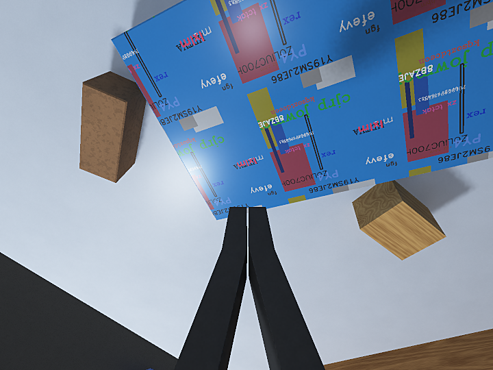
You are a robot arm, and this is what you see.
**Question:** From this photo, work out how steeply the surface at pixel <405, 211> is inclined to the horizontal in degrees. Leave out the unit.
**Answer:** 0

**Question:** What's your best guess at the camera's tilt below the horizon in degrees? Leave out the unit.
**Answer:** 55

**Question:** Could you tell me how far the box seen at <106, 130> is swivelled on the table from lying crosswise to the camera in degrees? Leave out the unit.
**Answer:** 68

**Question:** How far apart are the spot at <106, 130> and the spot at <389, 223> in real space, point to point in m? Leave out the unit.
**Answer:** 0.211

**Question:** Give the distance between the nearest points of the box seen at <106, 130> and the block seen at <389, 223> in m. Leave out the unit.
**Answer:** 0.185

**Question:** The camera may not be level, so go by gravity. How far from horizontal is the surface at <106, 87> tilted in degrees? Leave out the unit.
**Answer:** 90

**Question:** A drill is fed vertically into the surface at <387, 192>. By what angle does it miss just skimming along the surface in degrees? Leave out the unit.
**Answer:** 0

